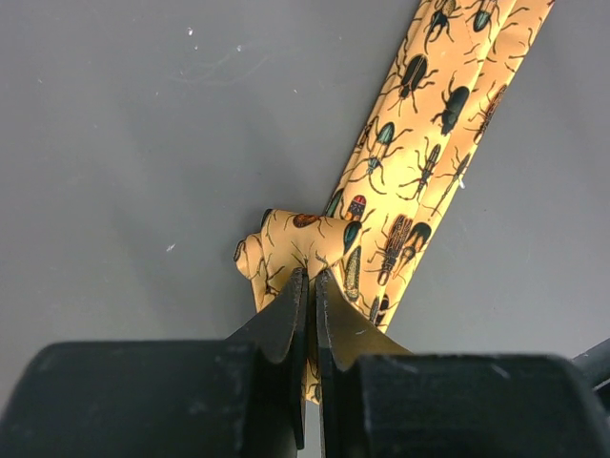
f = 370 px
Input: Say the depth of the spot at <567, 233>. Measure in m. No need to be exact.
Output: 0.20 meters
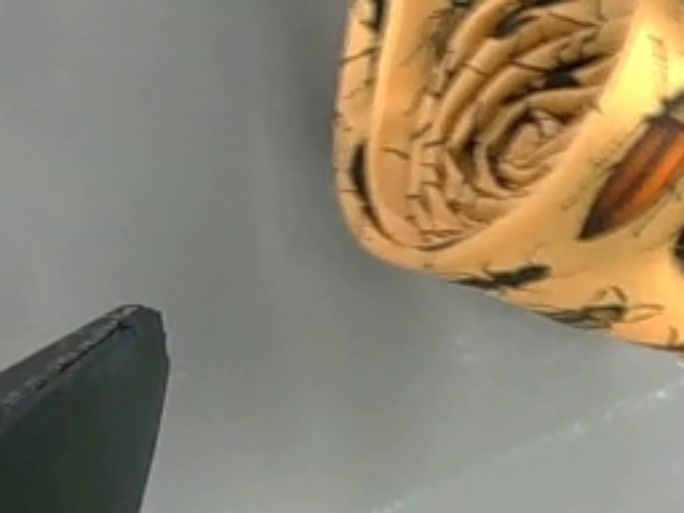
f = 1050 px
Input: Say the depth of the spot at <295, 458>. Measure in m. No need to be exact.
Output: 0.21 meters
